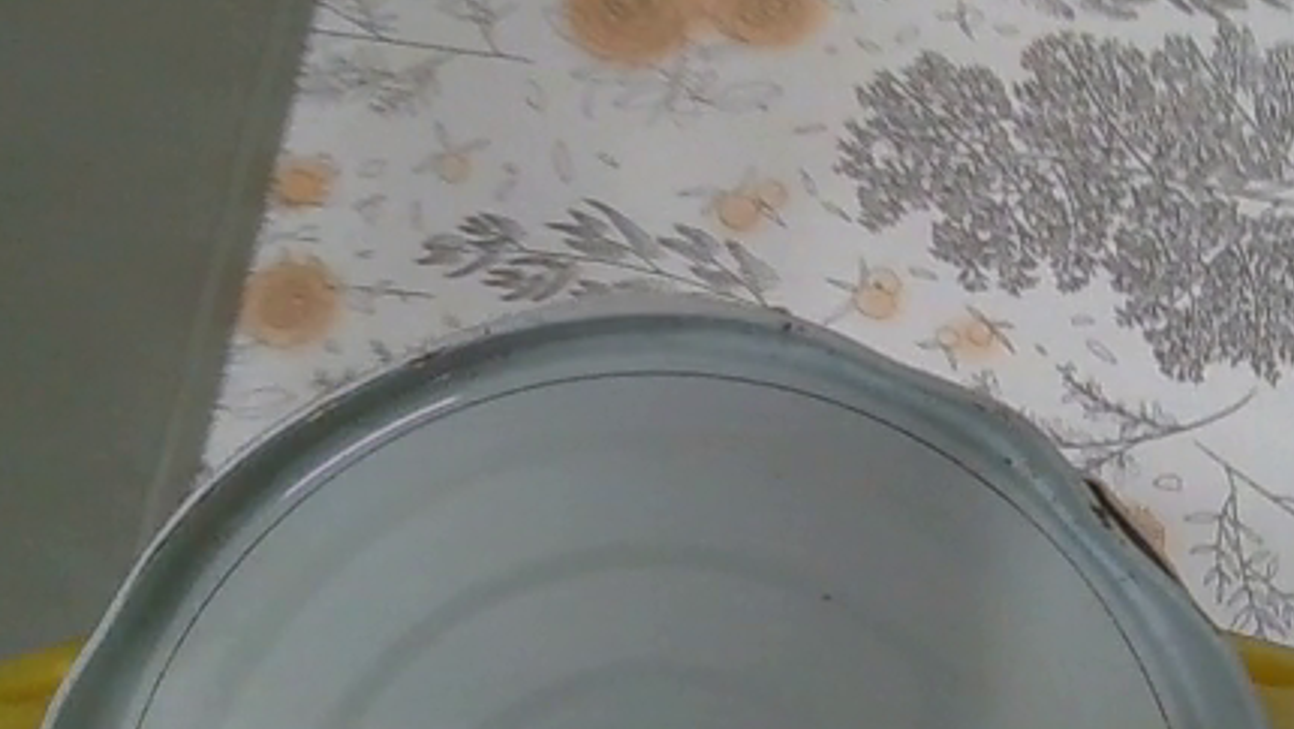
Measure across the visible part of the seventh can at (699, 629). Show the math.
Physical span ≈ 6.4 cm
Edge pixels: (100, 629), (1211, 629)
Span in the image = 1211 - 100 = 1111 px
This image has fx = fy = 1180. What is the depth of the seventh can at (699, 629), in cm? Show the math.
Depth = focal length * physical span / span in the image = 1180 * 6.4 / 1111 = 6.8 cm
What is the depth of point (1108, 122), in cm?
34.5
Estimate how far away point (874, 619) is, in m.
0.067
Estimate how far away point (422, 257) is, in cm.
36.0
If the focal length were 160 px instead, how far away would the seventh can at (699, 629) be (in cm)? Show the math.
Depth = focal length * physical span / span in the image = 160 * 6.4 / 1111 = 0.9 cm
